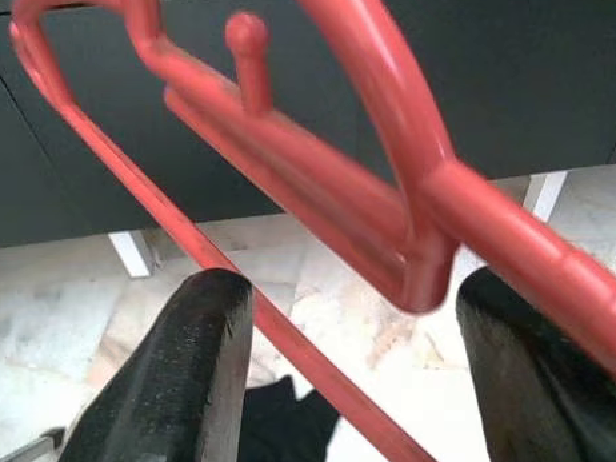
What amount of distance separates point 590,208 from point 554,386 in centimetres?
107.1

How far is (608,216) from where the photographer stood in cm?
98.9

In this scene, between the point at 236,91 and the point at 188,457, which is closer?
the point at 188,457

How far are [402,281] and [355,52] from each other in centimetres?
4.0

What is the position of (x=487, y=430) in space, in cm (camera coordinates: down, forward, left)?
(3.5, 9.0, -3.1)

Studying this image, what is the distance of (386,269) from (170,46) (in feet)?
0.25

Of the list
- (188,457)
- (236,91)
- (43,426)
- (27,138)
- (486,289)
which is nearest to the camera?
(188,457)

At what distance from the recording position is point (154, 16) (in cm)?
12.4

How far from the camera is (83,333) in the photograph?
0.91 metres

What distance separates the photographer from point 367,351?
0.85 metres

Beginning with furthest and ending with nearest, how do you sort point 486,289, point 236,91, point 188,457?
point 236,91, point 486,289, point 188,457

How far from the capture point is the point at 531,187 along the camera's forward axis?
3.111 ft

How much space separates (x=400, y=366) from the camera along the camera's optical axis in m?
0.83

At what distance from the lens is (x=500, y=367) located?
80 mm

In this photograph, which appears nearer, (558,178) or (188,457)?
(188,457)

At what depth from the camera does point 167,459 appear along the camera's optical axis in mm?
55

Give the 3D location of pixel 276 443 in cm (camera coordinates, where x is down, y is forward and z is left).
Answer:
(30.2, 74.8, 4.5)

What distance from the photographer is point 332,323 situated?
891 millimetres

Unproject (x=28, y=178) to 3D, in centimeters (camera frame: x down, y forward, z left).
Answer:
(-6.4, 66.4, 34.1)

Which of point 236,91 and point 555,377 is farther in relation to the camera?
point 236,91

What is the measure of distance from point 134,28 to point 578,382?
4.54 inches

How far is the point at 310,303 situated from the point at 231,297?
2.757 ft

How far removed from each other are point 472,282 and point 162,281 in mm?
927
